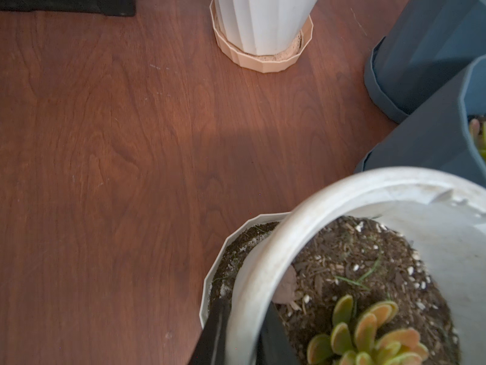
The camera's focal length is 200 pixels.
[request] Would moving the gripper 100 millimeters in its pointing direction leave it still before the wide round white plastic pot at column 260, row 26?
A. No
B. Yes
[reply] B. Yes
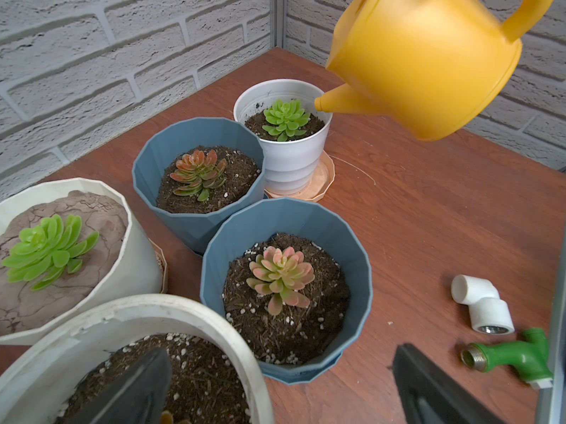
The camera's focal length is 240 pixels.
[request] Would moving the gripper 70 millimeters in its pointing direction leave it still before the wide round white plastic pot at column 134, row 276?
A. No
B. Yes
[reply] B. Yes
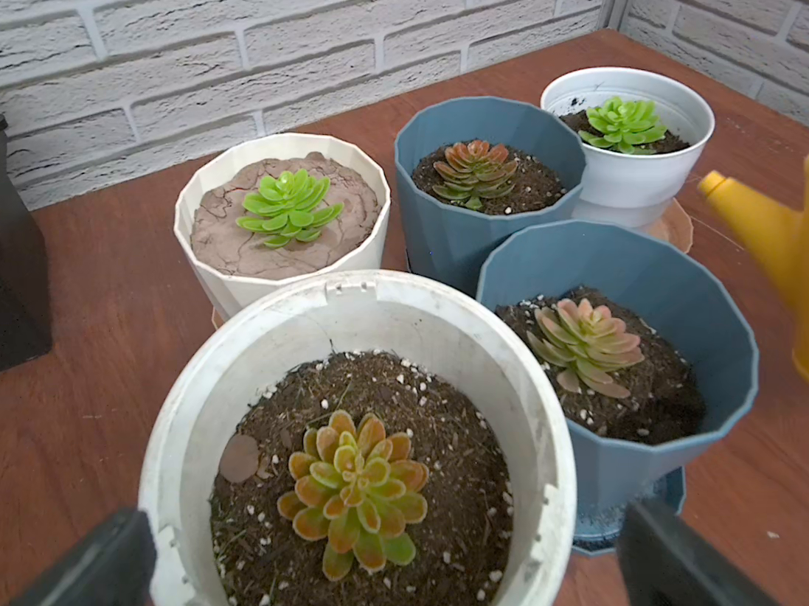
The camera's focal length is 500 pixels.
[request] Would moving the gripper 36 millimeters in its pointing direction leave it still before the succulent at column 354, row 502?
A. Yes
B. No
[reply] A. Yes
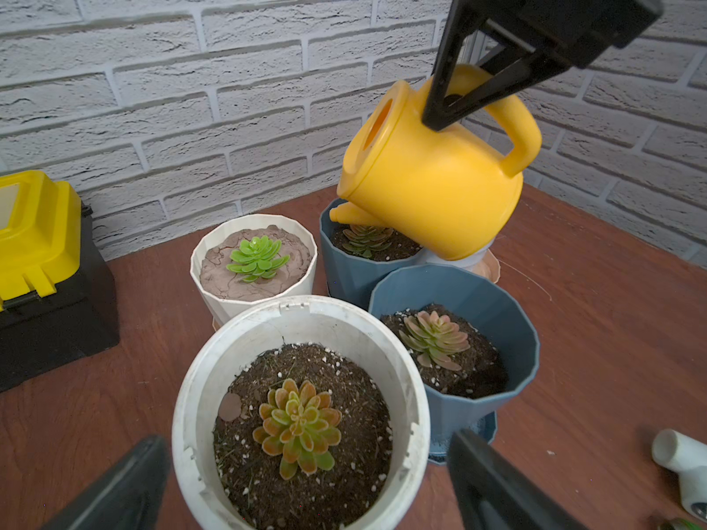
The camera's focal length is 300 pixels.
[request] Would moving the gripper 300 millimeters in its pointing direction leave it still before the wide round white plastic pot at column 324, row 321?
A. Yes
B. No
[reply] B. No
